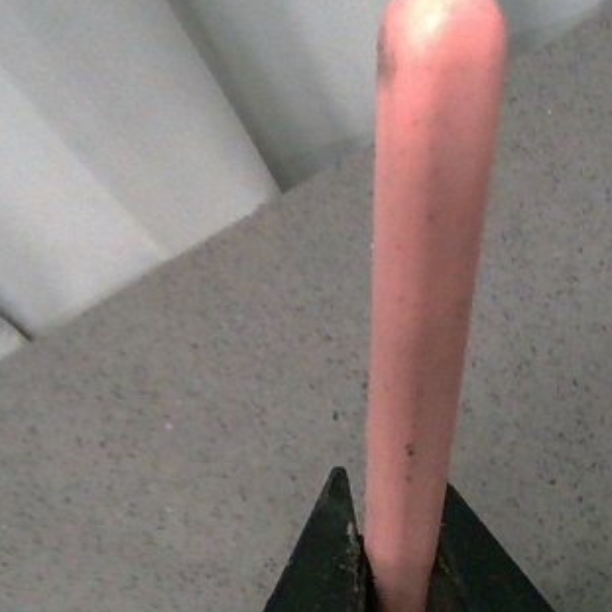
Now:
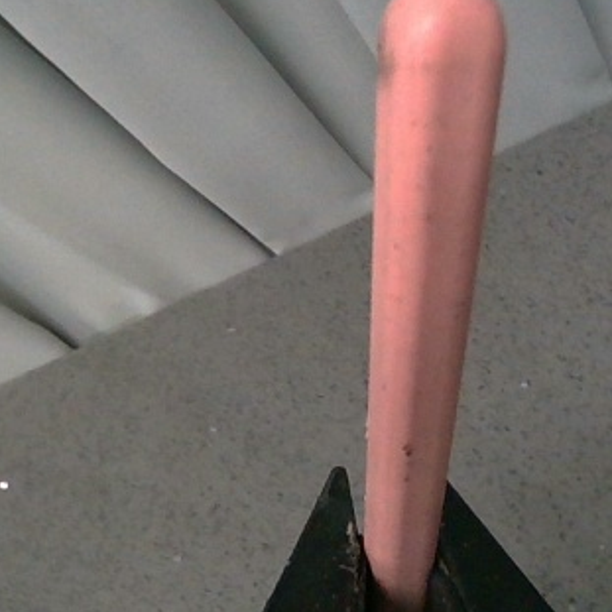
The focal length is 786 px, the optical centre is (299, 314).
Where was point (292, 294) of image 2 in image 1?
out of view
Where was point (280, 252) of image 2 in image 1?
out of view
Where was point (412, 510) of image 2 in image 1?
on the gripper
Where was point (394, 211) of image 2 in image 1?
moved
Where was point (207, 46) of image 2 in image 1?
out of view
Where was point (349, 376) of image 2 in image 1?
out of view
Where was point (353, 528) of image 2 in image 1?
on the gripper
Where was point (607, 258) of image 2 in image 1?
out of view
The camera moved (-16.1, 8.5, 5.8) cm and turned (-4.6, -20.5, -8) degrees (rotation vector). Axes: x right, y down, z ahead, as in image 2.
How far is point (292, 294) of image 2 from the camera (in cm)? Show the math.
Match in image 1: out of view, so can't triangulate
Depth by eye ≈ 47.4 cm
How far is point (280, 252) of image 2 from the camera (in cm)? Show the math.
Match in image 1: out of view, so can't triangulate
Depth by eye ≈ 49.4 cm
